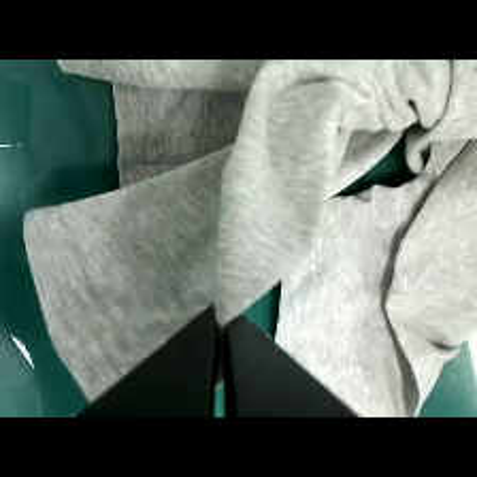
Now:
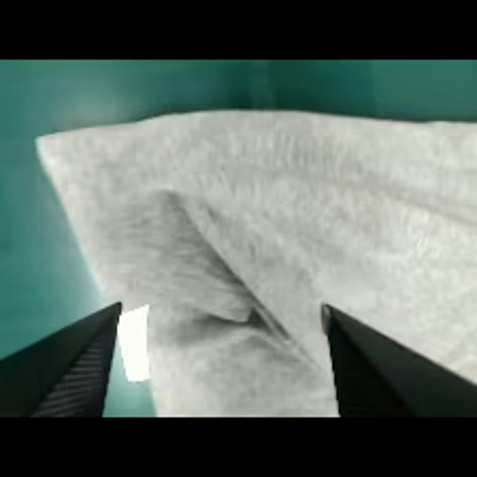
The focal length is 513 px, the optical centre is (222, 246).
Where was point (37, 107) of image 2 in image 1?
out of view
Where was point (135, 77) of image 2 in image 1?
out of view
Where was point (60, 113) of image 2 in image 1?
out of view
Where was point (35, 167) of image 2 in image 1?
out of view
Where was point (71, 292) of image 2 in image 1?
out of view
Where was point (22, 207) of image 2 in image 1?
out of view
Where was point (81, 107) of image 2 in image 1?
out of view
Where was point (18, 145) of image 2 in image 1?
out of view
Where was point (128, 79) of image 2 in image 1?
out of view
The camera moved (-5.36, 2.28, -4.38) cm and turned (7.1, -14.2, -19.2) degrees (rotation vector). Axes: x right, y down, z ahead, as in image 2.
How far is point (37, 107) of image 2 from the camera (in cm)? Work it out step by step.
Same point in image 1: out of view, so can't triangulate
Depth by eye ≈ 26.4 cm
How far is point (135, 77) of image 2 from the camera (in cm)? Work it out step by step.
Same point in image 1: out of view, so can't triangulate
Depth by eye ≈ 26.6 cm
